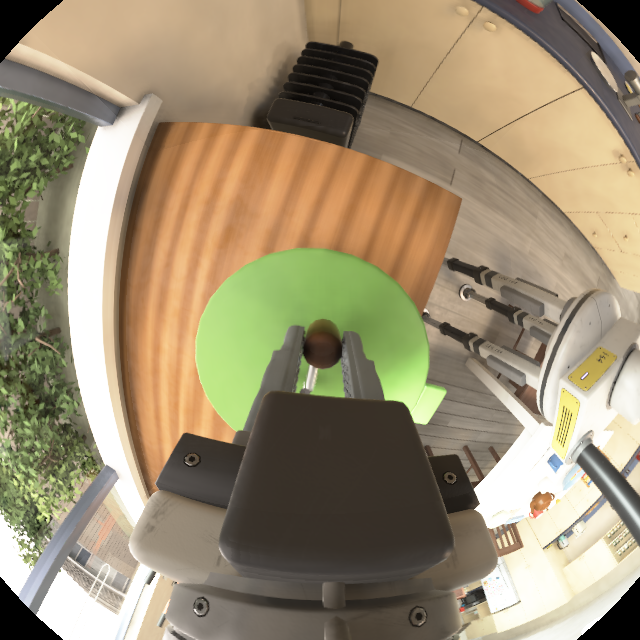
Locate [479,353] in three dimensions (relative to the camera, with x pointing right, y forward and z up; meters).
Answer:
(0.550, 0.725, -0.115)

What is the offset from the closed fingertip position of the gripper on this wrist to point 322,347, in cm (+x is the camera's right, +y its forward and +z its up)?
(-0.1, -2.1, -0.3)

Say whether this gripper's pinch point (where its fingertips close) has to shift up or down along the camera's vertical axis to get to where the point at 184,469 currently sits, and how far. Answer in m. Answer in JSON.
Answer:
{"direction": "down", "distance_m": 0.023}

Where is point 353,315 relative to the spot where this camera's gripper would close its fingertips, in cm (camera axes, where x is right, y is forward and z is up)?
(2.7, 4.5, 1.7)

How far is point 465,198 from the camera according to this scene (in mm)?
1085

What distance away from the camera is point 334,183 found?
30.7cm

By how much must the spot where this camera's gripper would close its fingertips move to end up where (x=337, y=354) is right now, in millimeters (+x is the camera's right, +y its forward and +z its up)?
(9, -19, -8)

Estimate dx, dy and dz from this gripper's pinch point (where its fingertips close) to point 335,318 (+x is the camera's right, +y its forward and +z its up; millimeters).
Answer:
(11, 46, 15)

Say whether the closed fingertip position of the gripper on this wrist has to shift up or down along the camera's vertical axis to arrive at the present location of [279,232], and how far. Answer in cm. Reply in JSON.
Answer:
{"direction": "up", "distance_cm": 13.6}

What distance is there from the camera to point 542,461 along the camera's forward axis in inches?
28.13

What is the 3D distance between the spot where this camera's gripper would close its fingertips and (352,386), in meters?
0.06

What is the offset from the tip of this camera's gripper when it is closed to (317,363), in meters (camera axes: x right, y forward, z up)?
(-0.004, -0.018, -0.013)

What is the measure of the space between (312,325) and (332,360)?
33 millimetres

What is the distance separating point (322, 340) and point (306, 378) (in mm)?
73

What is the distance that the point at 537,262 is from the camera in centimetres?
116.0

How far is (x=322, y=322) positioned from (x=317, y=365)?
0.03 meters

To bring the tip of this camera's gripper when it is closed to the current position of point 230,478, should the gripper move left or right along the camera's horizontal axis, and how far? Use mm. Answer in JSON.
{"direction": "left", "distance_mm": 23}

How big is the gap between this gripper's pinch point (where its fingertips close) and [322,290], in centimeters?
5.5

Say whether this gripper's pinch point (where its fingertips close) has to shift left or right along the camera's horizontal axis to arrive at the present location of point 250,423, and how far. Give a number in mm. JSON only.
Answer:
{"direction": "left", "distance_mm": 26}

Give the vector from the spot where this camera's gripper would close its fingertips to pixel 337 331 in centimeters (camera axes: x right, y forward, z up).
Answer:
(1.0, -0.3, 0.6)
